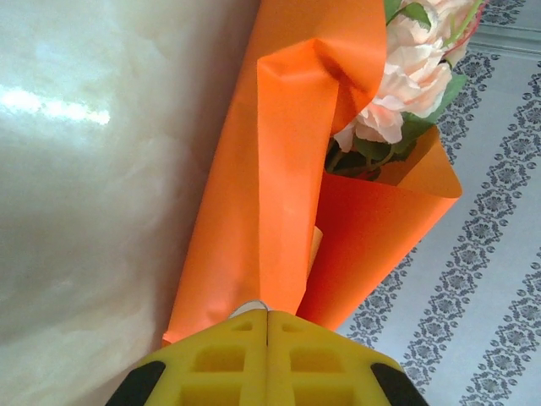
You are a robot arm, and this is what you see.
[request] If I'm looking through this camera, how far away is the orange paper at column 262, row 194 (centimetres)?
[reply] The orange paper at column 262, row 194 sits about 11.1 centimetres away.
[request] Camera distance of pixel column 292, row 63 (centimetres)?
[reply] Roughly 10.3 centimetres from the viewpoint.
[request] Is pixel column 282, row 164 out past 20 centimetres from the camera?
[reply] no
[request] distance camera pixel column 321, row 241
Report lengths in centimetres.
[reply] The depth is 15.5 centimetres.
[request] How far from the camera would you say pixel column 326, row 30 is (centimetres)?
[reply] Close to 9.8 centimetres.
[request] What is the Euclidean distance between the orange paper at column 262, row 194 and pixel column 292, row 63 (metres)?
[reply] I'd say 0.042 metres.
